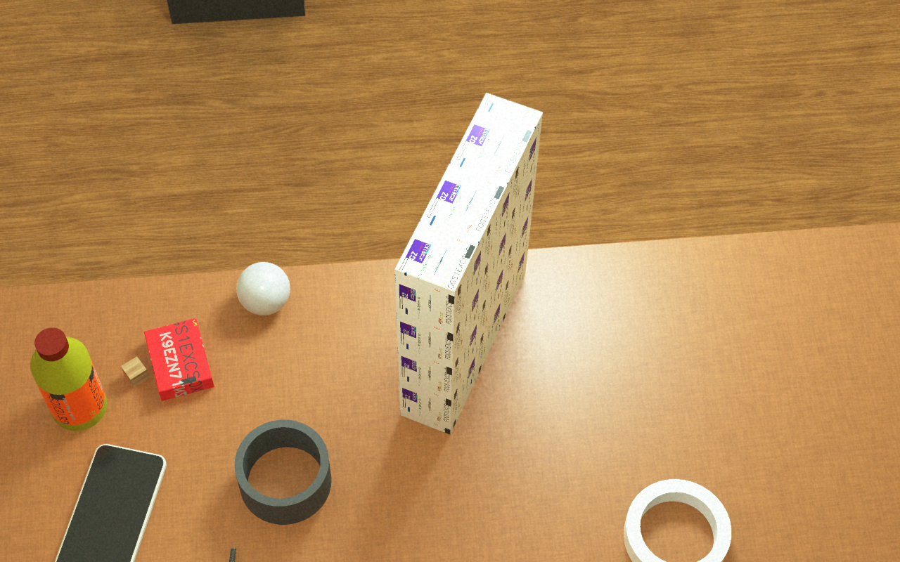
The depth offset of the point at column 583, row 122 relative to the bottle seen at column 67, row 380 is 1.38 m.
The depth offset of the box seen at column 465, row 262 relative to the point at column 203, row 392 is -0.26 m.
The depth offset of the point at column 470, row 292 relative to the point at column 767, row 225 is -1.36 m.
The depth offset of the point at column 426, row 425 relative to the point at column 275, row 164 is -1.23 m.
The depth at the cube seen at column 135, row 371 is 1.58 m.
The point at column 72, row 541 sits 1.50 m from the camera.
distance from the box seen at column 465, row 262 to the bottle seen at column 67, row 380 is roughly 0.43 m
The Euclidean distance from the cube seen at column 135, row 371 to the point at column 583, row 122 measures 1.46 m.
